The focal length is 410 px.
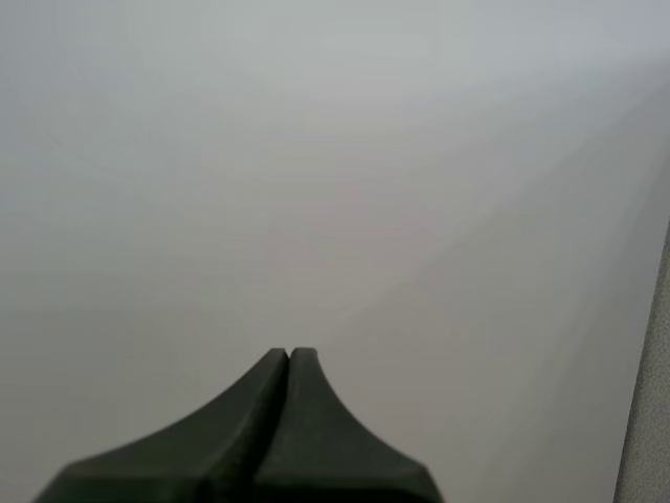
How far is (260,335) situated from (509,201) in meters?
0.23

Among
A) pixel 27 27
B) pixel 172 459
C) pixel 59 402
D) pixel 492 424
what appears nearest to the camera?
pixel 172 459

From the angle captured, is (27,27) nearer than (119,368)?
Yes

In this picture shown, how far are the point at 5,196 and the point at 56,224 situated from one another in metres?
0.03

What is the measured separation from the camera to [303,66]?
0.28 metres

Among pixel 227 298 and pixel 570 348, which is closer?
pixel 227 298

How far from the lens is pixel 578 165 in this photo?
339 mm

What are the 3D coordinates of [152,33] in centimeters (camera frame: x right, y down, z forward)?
(-12.0, -14.4, 25.9)

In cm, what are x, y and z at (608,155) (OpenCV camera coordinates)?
(23.1, -8.5, 34.3)

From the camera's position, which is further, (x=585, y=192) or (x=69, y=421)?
(x=585, y=192)

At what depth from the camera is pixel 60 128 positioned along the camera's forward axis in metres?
0.26

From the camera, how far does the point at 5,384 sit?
28.7 centimetres

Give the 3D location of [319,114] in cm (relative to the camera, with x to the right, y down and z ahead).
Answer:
(-1.3, -10.2, 29.3)

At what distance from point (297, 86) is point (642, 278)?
0.35 m

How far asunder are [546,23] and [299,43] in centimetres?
19.3

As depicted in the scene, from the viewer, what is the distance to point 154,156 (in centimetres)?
27.7

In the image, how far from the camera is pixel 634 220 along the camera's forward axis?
36.1 cm

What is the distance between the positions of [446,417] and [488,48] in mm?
313

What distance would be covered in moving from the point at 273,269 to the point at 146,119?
13.6 centimetres

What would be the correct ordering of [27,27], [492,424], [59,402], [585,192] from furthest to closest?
[492,424] → [585,192] → [59,402] → [27,27]

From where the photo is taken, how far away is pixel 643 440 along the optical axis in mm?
411

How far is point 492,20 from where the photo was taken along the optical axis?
30.2 cm

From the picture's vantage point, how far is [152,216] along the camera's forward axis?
285 millimetres
